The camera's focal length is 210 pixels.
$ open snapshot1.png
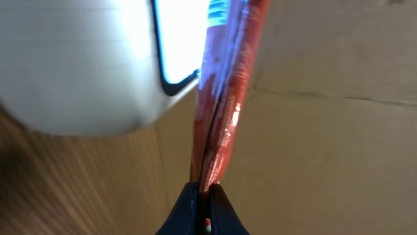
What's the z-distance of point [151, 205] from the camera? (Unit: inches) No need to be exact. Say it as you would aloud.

eleven inches

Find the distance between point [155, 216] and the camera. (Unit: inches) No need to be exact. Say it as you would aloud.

twelve inches

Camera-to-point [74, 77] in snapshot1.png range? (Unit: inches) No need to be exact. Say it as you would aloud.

three inches

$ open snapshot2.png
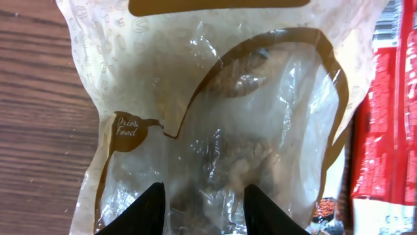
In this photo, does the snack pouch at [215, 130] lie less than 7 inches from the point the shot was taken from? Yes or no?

yes

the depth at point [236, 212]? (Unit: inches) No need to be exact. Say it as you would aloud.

four inches

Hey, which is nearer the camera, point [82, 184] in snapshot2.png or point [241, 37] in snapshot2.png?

point [241, 37] in snapshot2.png

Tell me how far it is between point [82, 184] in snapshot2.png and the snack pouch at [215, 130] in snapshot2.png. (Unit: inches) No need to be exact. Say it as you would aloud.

three inches

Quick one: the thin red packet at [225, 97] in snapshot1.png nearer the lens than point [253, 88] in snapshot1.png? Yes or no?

yes

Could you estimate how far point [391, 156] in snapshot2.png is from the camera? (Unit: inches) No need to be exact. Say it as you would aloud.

four inches

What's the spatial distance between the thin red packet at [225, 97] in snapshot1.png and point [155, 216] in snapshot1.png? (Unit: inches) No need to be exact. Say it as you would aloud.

ten inches

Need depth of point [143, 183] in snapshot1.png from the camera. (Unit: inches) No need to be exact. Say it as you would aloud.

nine inches

